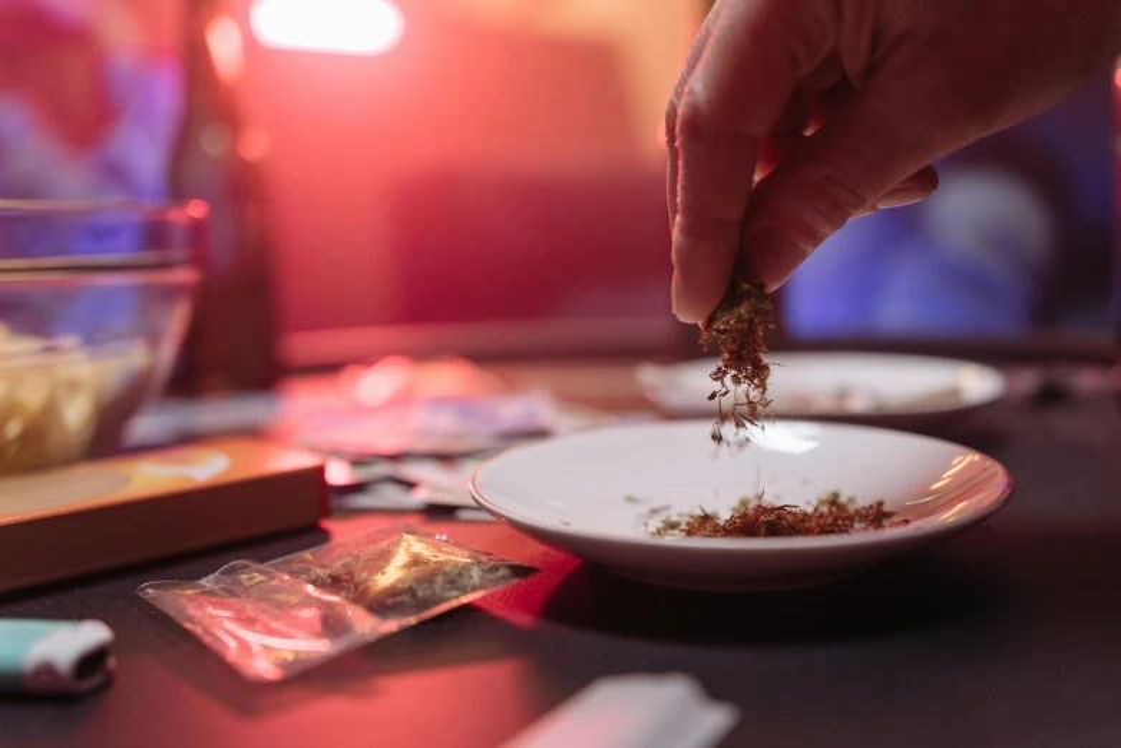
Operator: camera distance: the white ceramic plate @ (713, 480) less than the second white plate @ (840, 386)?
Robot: Yes
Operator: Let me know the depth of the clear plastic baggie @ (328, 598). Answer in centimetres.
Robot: 32.4 centimetres.
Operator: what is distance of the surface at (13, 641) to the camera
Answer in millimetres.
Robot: 292 millimetres from the camera.
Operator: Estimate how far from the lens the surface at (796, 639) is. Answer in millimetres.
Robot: Estimated at 308 millimetres.
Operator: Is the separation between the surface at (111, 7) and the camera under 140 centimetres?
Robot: Yes
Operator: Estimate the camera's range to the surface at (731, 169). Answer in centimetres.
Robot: Approximately 33.8 centimetres.
